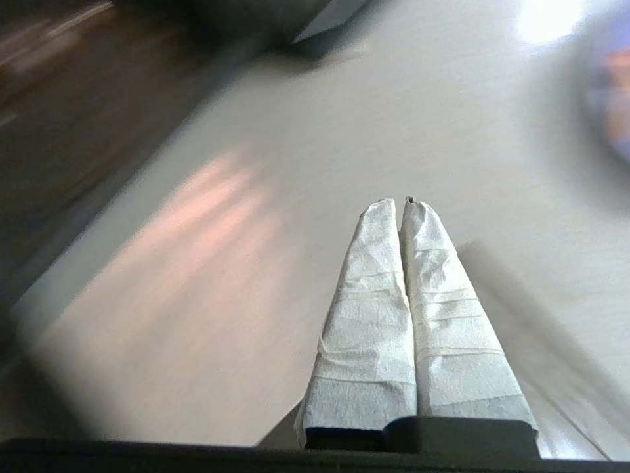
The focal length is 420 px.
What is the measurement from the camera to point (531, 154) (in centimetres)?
37.5

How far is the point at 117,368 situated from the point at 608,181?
0.49 metres

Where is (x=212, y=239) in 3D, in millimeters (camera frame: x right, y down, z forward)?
(-95, 3, 408)

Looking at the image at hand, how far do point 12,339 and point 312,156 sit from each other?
1.091 feet

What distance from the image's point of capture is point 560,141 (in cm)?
37.3

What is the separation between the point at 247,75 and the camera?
1.383 ft

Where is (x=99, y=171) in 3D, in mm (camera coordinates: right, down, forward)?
(-204, -61, 421)

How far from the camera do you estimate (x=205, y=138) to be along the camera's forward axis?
421 millimetres

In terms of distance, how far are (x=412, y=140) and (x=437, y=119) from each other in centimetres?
3.1

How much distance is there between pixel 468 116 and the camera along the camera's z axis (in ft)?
1.26

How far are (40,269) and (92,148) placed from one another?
0.13 metres

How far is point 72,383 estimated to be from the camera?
41.3 centimetres

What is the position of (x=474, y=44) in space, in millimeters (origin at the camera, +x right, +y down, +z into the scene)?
(153, -184, 392)

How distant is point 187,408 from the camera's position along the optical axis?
394mm

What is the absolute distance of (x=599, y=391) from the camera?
13.66 inches

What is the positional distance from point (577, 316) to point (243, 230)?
314 mm

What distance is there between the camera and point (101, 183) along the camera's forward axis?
422 mm

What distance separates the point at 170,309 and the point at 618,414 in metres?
0.41
